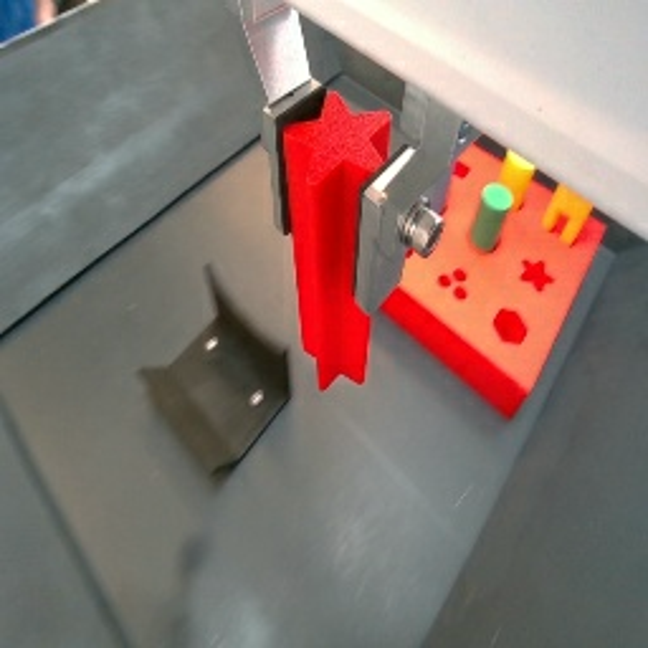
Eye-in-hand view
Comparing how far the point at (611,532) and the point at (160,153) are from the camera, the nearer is the point at (611,532).
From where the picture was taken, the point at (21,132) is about forty-seven centimetres away.
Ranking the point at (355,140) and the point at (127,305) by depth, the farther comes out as the point at (127,305).
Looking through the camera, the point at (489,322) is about forty-two centimetres away.
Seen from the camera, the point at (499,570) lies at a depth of thirty-three centimetres.
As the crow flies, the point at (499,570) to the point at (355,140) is thirty-two centimetres.
